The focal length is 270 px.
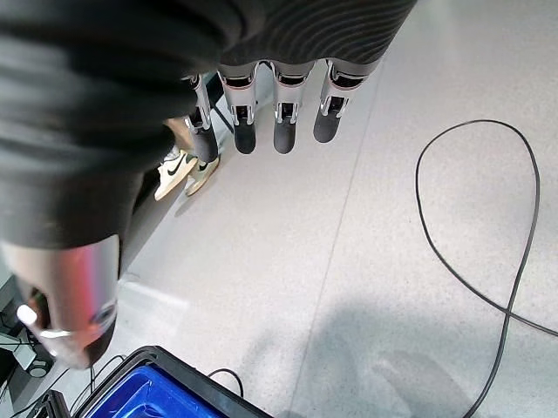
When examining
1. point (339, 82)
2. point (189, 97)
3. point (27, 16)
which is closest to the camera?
point (27, 16)

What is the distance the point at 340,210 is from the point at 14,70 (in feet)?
2.12

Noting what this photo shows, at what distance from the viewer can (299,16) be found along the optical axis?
69 millimetres

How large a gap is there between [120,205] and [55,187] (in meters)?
0.01

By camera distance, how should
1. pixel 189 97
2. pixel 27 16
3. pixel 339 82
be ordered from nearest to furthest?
pixel 27 16, pixel 189 97, pixel 339 82

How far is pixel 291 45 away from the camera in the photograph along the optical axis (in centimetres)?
7.9

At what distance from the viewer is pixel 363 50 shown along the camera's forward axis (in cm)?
8.8

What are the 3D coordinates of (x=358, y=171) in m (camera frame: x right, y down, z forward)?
(0.234, -0.124, 0.687)

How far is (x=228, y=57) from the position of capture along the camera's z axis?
0.09 metres

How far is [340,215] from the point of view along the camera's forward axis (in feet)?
2.09

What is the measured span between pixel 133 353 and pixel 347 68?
0.29 m

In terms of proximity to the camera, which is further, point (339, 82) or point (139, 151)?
point (339, 82)

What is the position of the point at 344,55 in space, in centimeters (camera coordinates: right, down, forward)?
(2.5, -5.3, 8.8)

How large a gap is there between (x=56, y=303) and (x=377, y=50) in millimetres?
115

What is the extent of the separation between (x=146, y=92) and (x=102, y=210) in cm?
2.3

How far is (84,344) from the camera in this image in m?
0.07

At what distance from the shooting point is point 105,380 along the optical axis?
26.4 cm

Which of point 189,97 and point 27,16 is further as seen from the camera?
point 189,97

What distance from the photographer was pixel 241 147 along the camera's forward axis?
0.19 meters

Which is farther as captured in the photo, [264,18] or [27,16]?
[264,18]

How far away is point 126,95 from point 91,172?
14 millimetres

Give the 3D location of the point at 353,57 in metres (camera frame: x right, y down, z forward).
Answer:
(0.029, -0.054, 0.092)

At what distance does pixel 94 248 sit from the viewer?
57 mm
